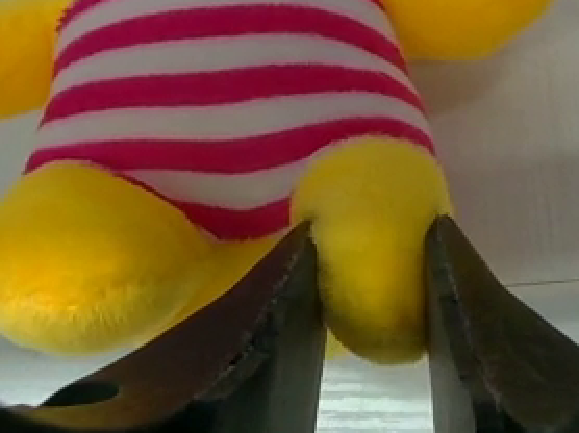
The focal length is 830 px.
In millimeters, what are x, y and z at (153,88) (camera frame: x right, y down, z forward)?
(-25, -24, 157)

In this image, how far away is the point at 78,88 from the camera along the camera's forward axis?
0.540 feet

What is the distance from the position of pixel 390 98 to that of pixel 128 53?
0.168ft

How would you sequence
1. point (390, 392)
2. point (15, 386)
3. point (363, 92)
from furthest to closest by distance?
point (15, 386) > point (390, 392) > point (363, 92)

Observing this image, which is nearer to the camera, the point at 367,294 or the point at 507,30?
the point at 367,294

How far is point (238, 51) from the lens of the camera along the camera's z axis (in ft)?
0.512

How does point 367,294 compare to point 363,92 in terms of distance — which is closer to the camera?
point 367,294

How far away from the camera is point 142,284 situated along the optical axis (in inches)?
5.79

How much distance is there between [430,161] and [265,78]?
0.034 metres

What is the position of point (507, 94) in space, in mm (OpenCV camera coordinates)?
(55, -31, 201)

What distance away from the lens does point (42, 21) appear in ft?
0.615

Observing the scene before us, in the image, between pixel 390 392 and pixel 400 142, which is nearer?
pixel 400 142

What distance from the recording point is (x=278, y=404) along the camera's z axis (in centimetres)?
10.3

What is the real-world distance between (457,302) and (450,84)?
11.6 centimetres

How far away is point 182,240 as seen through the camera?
15.2 cm

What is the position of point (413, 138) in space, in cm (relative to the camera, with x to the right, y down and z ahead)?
(2.3, -1.5, 15.3)

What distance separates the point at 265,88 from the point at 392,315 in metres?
0.049

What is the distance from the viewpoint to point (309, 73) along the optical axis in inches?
6.05

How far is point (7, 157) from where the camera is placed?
0.247m

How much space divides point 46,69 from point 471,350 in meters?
0.136

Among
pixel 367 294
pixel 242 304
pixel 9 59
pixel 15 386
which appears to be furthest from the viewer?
pixel 15 386

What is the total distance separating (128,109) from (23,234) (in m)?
0.029

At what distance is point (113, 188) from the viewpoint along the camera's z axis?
151 mm
